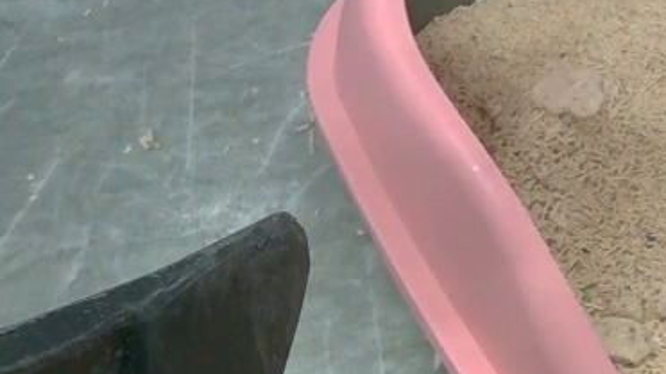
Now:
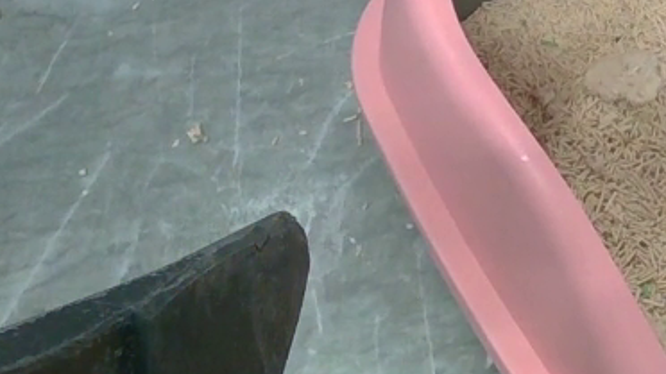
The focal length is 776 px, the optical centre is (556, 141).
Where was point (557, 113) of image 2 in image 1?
[505, 125]
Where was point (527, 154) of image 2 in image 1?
[477, 164]
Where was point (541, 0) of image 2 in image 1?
[490, 17]
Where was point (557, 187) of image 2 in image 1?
[506, 195]
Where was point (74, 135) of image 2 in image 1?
[22, 140]
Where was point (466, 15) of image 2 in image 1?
[418, 29]
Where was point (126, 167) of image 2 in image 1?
[76, 172]
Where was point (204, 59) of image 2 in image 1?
[157, 67]
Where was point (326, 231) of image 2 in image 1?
hidden
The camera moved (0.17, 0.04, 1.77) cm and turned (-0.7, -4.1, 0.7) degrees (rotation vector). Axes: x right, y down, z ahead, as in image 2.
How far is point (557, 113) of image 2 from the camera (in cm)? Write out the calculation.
Same point in image 1: (505, 125)
Lens distortion: small
With the camera's turn undone = (505, 125) rotated by (0.7, 4.1, -0.7) degrees = (560, 116)
Disparity in x = 560 - 557 = 3 px, too small to triangulate
Depth ~ 36.8 cm
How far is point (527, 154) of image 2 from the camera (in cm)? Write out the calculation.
Same point in image 1: (477, 164)
Lens distortion: small
With the camera's turn undone = (477, 164) rotated by (0.7, 4.1, -0.7) degrees = (533, 155)
Disparity in x = 533 - 527 = 6 px, too small to triangulate
Depth ~ 25.0 cm
